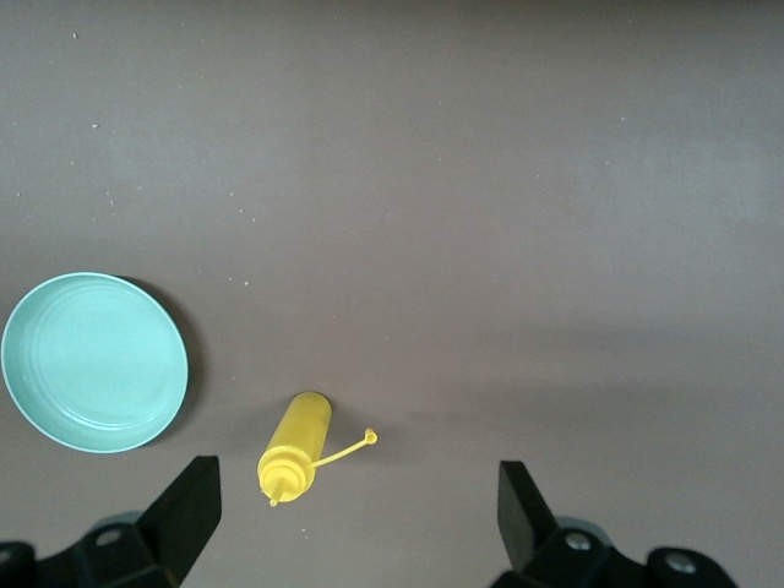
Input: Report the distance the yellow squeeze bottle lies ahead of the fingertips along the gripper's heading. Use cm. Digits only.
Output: 20.6
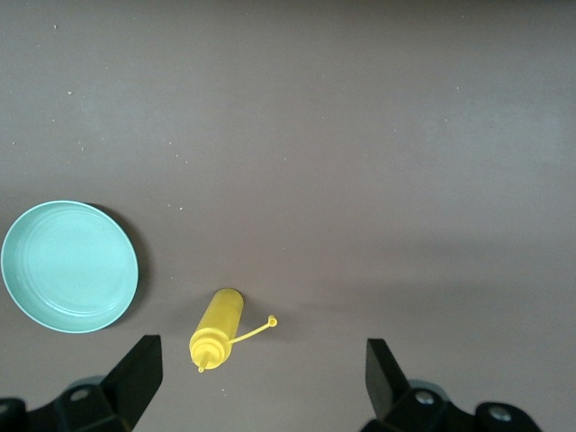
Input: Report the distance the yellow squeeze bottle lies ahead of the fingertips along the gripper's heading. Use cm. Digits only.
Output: 20.6
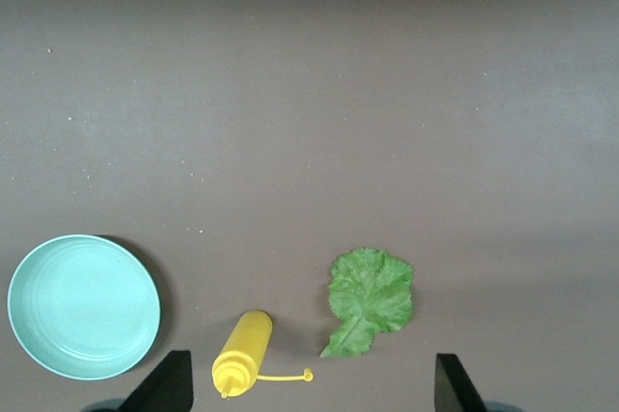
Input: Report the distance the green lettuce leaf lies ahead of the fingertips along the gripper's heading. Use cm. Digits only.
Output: 38.2
